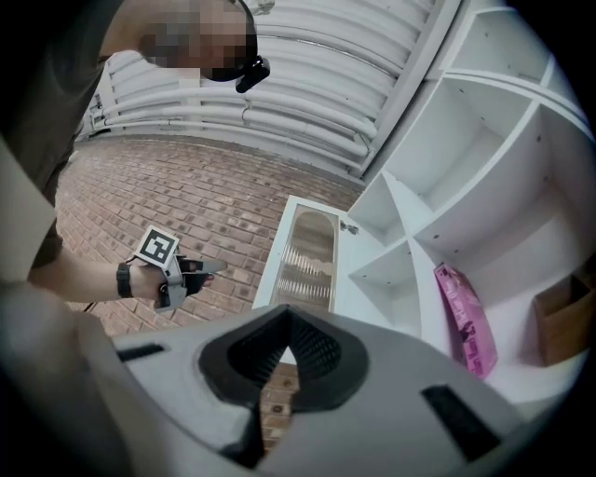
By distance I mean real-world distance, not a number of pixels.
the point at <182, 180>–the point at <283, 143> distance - 31.6 inches
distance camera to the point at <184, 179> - 28.4 inches
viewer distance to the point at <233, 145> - 40.7 inches
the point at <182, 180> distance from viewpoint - 28.1 inches
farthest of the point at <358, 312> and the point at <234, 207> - the point at <234, 207>
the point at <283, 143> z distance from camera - 40.3 inches
